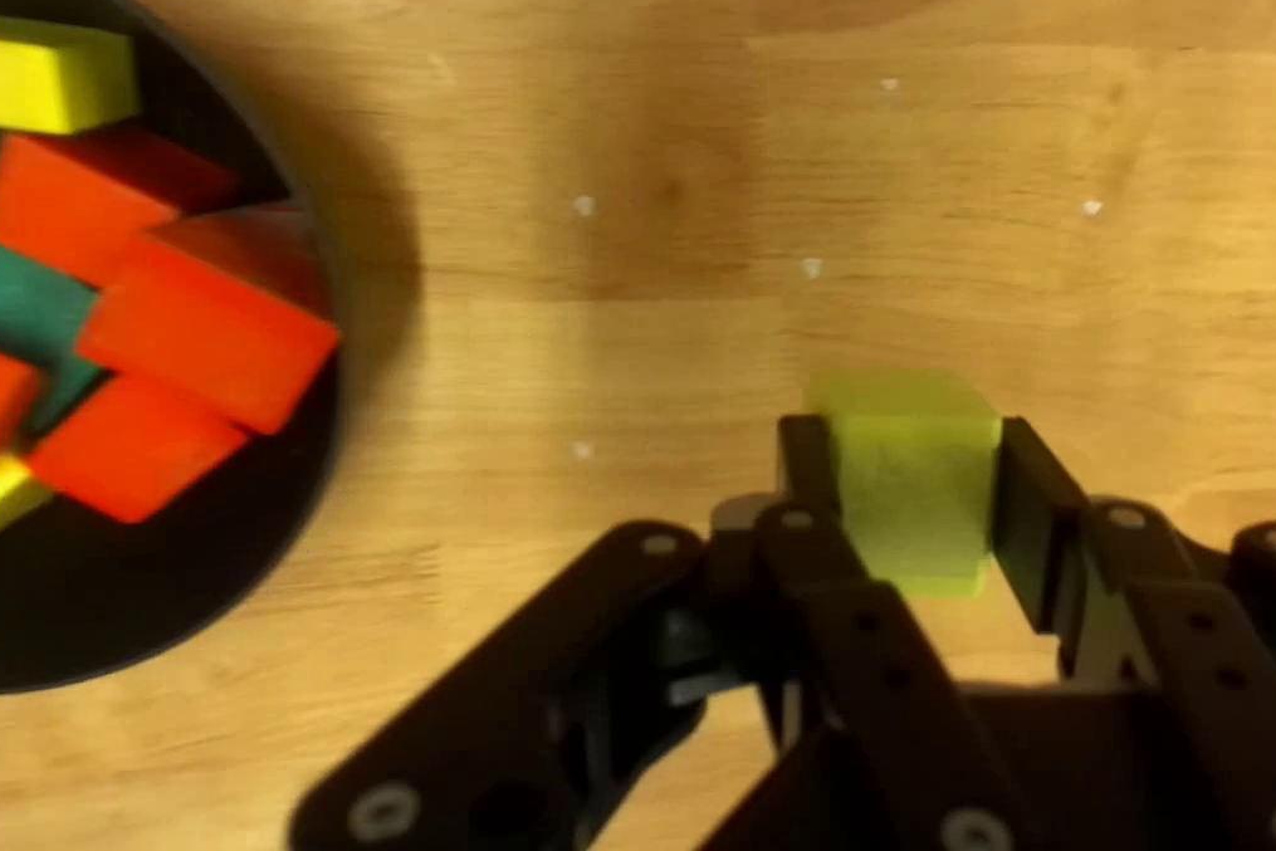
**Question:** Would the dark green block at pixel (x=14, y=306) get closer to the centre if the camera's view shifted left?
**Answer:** yes

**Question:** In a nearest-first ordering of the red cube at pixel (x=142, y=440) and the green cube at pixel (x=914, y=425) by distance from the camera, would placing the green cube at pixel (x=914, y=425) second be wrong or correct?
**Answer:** wrong

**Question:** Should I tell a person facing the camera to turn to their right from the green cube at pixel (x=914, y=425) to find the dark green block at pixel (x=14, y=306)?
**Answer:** yes

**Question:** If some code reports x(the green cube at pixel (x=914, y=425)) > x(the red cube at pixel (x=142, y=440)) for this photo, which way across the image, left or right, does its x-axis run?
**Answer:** right

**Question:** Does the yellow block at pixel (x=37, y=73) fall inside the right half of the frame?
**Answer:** no

